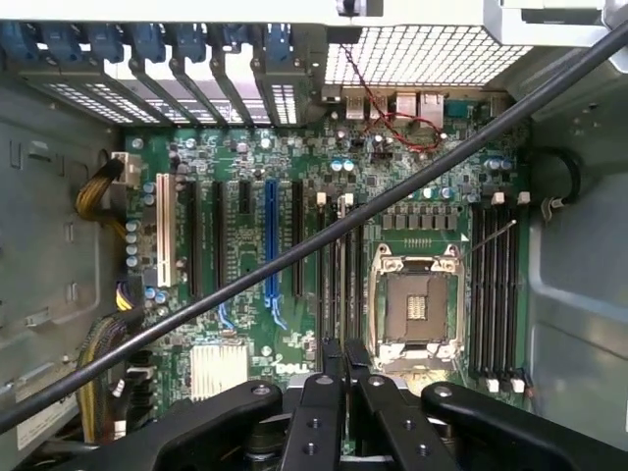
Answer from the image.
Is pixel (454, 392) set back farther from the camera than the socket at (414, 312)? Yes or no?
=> no
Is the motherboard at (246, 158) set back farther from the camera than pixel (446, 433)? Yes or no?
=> yes
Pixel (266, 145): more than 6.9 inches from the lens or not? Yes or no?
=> yes
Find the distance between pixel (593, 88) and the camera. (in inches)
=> Close to 7.9 inches.
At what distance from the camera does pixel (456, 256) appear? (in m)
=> 0.311 meters or so.
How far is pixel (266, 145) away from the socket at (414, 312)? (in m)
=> ~0.178 meters
